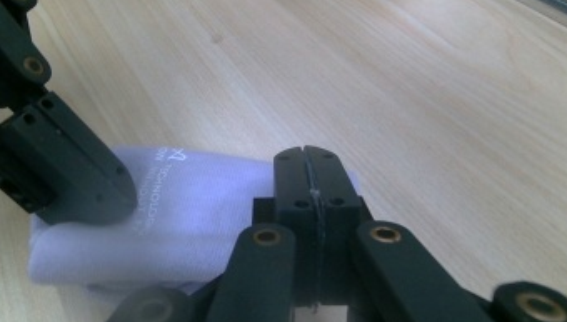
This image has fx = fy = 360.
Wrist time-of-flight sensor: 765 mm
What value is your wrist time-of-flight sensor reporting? My wrist time-of-flight sensor is reporting 765 mm.
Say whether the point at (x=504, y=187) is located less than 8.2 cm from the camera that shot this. nope
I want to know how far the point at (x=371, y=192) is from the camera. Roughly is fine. ~13 cm
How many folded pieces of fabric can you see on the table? I can see one folded piece of fabric.
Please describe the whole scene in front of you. A folded pale lilac cloth with some white printed lettering lies on a light wood-grain surface. My black gripper's closed jaws are in front of it near the centre, and another black jointed gripper part reaches in from the left, over the fabric. The rest of the surface in view is mostly clear, with a dark edge of something in the top right corner.
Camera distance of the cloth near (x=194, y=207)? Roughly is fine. ~10 cm
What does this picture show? It shows black robot gripper parts at a folded pale lilac cloth on a light wooden surface.
